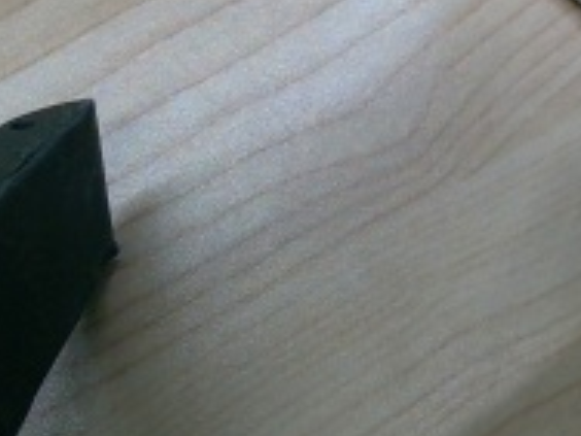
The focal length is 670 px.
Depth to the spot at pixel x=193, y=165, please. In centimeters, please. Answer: 10.9 cm.
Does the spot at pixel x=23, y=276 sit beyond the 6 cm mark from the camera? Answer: Yes.
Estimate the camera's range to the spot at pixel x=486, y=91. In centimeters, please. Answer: 11.0 cm.
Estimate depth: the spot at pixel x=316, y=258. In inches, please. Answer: 4.0 in.
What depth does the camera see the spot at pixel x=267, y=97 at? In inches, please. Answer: 4.4 in.
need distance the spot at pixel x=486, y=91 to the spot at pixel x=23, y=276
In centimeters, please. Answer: 7.6 cm.
